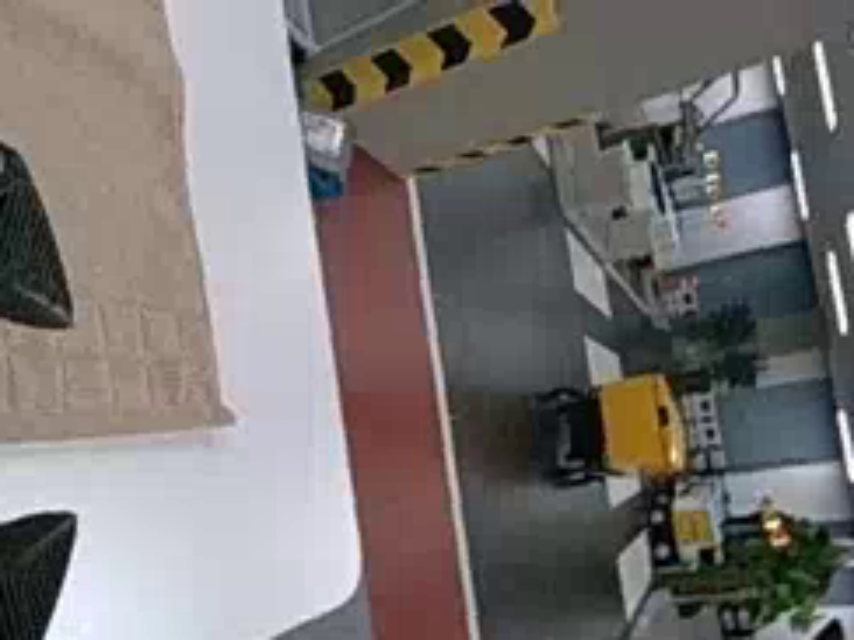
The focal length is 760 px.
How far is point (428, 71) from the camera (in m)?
2.25
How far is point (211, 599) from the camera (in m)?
0.42
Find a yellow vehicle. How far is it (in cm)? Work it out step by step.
Pixel: (610, 428)
Endpoints: (602, 386), (616, 468)
Span in the image = √((616 - 602)² + (468 - 386)²) = 83 px
True span ≈ 50.1 cm
Distance from the camera = focal length × true span / span in the image = 760 × 50.1 / 83 = 458.7 cm
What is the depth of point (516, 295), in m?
4.63
